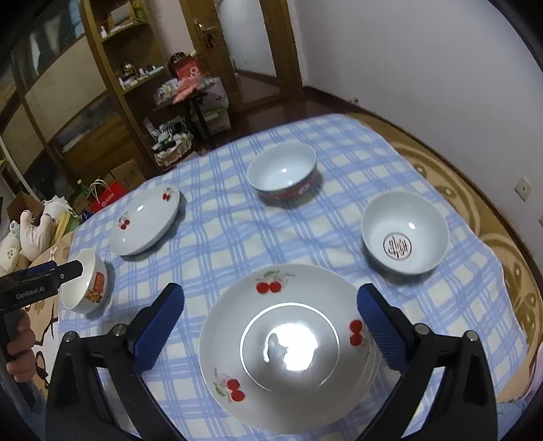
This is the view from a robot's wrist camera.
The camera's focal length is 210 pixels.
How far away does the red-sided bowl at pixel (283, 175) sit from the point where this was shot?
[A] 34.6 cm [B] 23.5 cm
A
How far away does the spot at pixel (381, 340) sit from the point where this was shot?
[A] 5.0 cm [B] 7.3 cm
B
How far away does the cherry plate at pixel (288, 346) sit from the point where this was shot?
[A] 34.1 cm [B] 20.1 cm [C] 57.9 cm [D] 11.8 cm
B
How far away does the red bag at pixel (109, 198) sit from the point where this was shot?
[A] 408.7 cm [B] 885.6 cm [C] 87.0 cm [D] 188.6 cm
C
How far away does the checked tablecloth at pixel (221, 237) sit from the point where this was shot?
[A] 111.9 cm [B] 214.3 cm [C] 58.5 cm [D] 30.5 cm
D
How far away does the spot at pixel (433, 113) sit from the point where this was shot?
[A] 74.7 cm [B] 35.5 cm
A
